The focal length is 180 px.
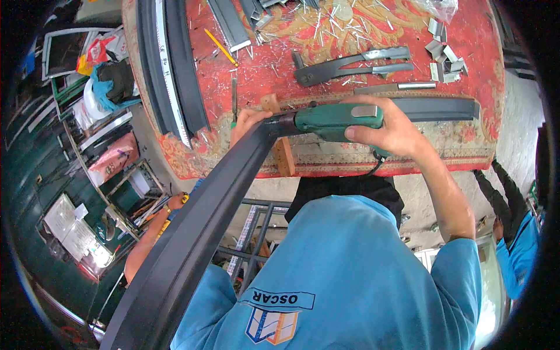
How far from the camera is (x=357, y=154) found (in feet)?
1.342

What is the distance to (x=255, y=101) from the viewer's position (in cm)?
41.2

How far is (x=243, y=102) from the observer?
0.420 metres

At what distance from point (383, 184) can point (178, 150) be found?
0.740 meters

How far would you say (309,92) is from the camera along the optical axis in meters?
0.366

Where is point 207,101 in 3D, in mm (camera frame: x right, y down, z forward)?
(-193, -184, 449)

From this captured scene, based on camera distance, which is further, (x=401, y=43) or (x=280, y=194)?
(x=280, y=194)

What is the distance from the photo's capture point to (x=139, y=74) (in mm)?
424

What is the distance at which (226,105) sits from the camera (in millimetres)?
440

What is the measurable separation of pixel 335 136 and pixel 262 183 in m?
1.391

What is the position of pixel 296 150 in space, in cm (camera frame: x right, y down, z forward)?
(5.0, -4.5, 46.1)

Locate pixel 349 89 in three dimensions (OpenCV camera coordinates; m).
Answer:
(0.155, -0.167, 0.334)

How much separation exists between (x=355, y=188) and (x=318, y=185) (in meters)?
0.134

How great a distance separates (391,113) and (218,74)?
0.395 m

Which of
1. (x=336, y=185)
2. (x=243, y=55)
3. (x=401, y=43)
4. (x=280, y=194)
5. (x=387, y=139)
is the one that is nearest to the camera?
(x=387, y=139)

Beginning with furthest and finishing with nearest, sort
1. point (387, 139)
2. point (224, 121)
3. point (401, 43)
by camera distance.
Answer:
1. point (224, 121)
2. point (401, 43)
3. point (387, 139)

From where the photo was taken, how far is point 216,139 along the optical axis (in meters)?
0.511

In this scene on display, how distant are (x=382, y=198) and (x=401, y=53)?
42.1 centimetres

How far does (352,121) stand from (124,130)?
2.555 meters

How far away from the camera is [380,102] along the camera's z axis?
0.216m

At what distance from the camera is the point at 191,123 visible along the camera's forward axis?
45.0cm
